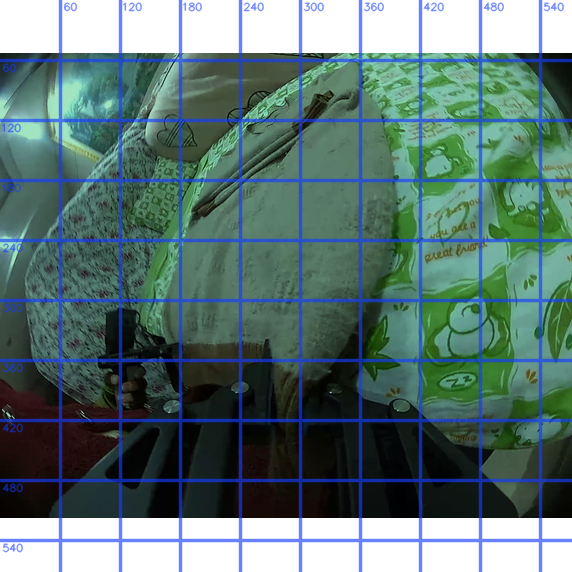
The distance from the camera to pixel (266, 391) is 0.080 m.
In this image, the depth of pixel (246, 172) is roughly 0.337 m.
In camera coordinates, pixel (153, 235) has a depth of 0.800 m.
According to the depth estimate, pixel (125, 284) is 0.670 m from the camera.
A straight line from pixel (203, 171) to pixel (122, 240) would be 0.422 m long.
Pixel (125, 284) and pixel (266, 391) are 0.836 m apart.
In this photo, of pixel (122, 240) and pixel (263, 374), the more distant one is pixel (122, 240).
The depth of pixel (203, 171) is 0.665 m.
